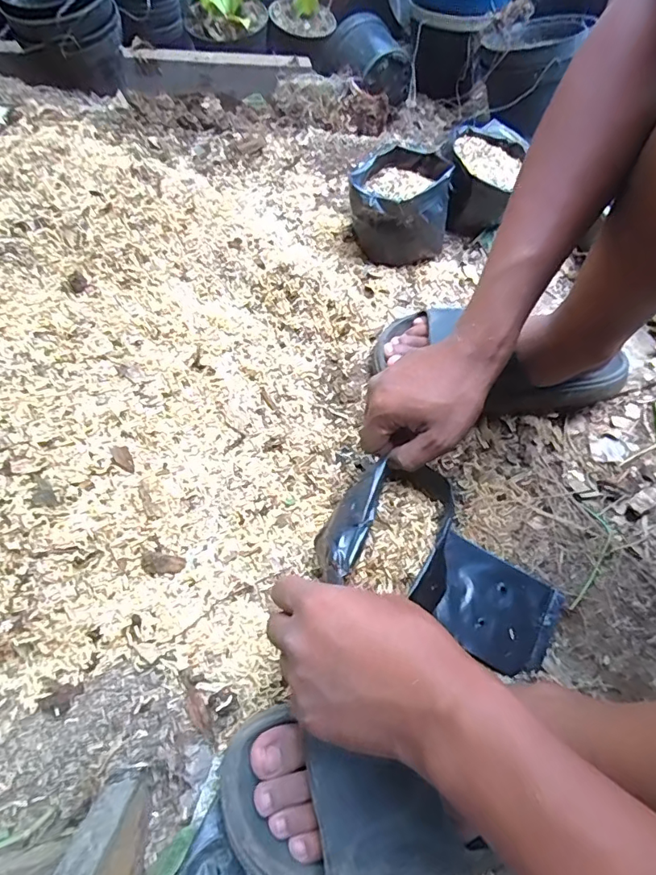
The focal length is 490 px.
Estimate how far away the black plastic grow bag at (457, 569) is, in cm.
43.1
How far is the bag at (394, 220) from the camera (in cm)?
59.8
